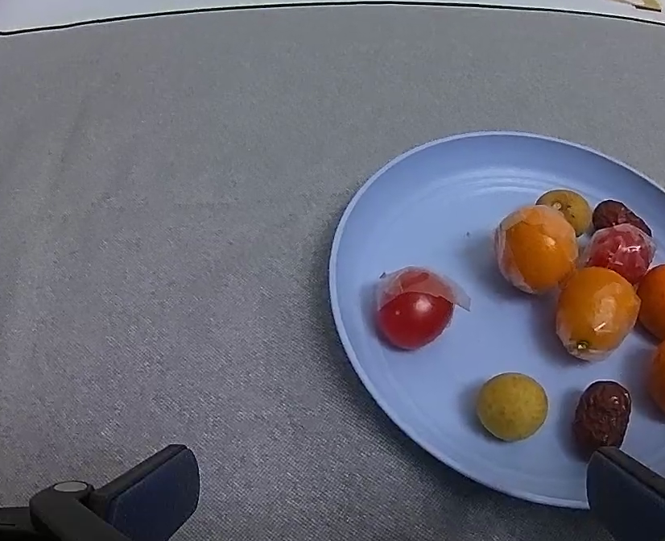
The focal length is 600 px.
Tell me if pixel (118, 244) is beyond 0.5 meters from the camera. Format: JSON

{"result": false}

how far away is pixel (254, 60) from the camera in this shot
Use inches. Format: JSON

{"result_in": 15.0}

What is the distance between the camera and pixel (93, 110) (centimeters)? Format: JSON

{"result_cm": 34.9}

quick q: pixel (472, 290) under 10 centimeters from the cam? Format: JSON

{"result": false}

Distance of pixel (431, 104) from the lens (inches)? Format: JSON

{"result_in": 14.0}

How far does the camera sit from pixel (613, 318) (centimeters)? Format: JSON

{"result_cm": 22.7}

